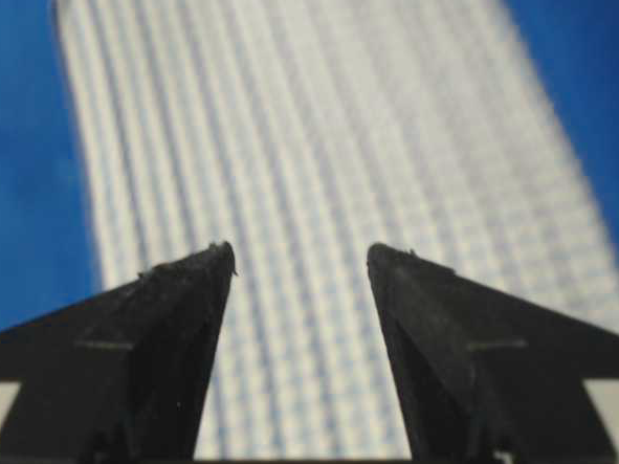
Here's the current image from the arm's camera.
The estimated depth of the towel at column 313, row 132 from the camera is 396 mm.
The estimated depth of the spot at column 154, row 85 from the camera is 412 mm.
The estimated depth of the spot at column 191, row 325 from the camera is 112 mm.
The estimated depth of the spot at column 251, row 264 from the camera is 368 mm.
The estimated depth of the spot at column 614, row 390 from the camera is 79 mm.
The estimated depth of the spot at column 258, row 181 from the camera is 385 mm.
